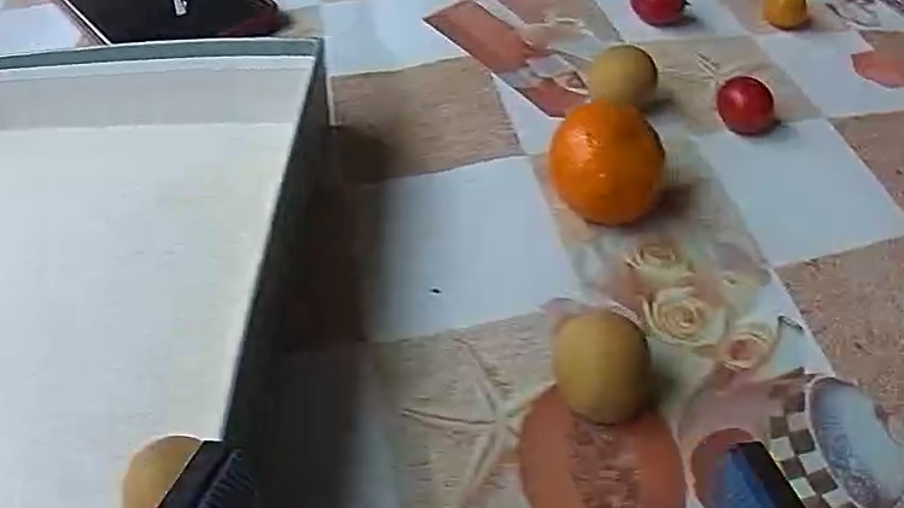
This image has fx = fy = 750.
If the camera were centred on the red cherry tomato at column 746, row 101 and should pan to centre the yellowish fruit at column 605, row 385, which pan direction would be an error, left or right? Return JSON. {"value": "right"}
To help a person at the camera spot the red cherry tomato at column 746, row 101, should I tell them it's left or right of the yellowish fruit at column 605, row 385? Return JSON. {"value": "right"}
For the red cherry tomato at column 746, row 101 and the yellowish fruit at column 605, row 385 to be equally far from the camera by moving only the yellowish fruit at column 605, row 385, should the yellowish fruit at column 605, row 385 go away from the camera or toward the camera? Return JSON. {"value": "away from the camera"}
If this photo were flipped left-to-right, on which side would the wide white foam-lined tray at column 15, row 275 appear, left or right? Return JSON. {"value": "right"}
